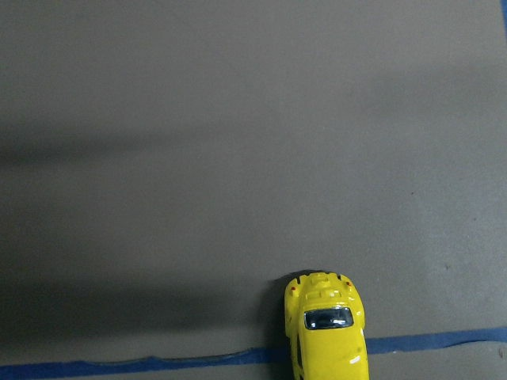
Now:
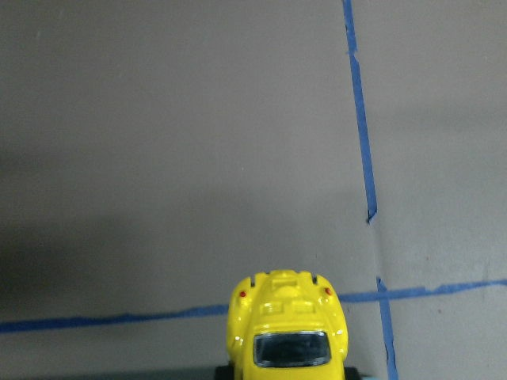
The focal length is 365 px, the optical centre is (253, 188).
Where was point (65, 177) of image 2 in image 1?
[79, 113]
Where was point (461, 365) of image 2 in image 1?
out of view
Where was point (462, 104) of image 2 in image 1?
out of view
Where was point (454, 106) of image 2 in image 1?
out of view
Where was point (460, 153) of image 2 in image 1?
out of view
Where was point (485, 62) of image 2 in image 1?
out of view
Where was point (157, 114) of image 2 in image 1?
[198, 20]
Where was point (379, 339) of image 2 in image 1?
out of view
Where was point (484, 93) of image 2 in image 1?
out of view
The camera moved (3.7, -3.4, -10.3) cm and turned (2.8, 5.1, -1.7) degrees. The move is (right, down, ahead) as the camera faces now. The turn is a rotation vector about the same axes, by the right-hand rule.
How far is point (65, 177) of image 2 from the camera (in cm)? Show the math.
Match in image 1: (79, 113)
Lens distortion: small
Without the rotation = (79, 113) rotated by (-2.8, -5.1, 1.7) degrees = (41, 122)
Shift in y = 122 - 177 = -55 px
Pixels from centre = 122 - 188 = -66 px
Depth = (focal length * move down - pixels from centre * move ahead) / shift = (365 * (-3.4) - (-66) * (-10.3)) / (-55) = (-1241 - 679.8) / (-55) = -1920.8 / (-55) = 34.9 cm
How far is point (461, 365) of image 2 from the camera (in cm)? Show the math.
Match in image 1: out of view, so can't triangulate
Depth: about 34.7 cm
